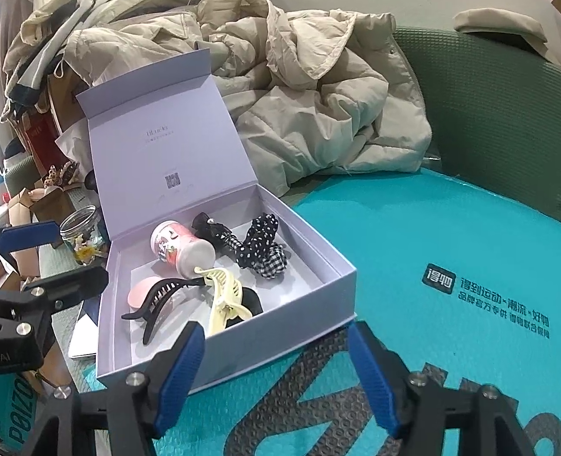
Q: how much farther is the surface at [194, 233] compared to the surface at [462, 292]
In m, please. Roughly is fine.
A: 0.12
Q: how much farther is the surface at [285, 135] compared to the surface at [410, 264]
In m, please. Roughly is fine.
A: 0.14
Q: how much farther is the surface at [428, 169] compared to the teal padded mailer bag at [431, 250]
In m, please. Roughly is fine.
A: 0.20
